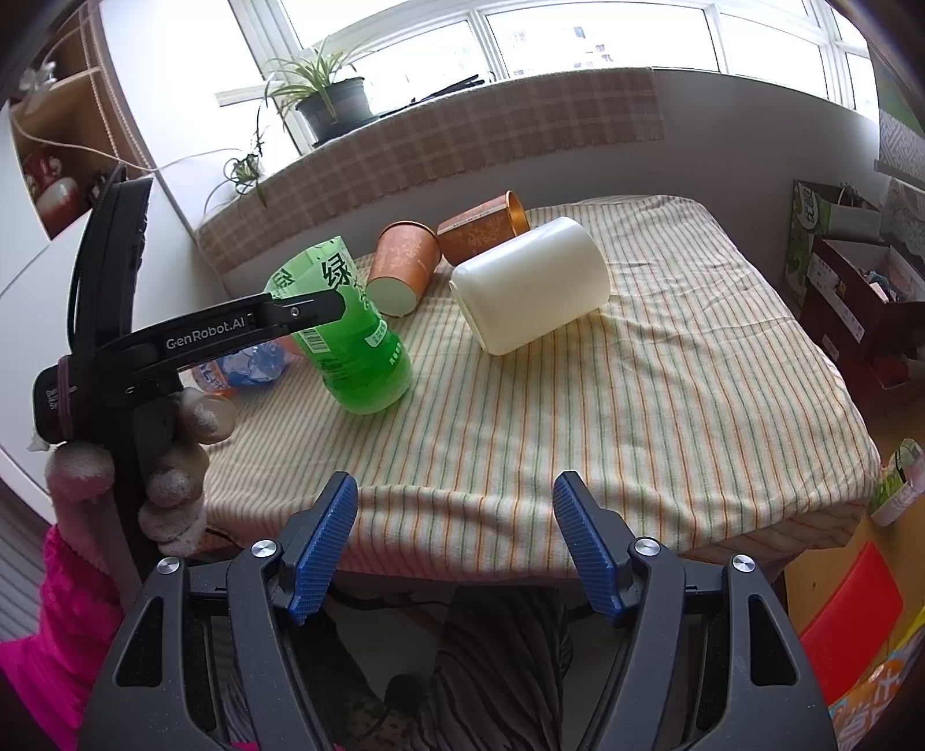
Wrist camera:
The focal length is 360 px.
Suppose the white cup seen at [547, 277] leans over sideways onto the orange paper cup seen at [406, 259]. Which side of the white cup seen at [547, 277] should be propped, right or left, camera's view? left
Suppose the striped cloth seen at [695, 408] moved straight down the image without any sideways drift. Would it end up in the right half of the frame? yes
Someone told to hand over the right one of the white cup seen at [547, 277] and the green bottle seen at [361, 358], as seen in this photo, gives the white cup seen at [547, 277]. Was that wrong? no
Would the right arm have the shorter reach to the striped cloth seen at [695, 408], if arms stood at the photo's left and right edges? yes
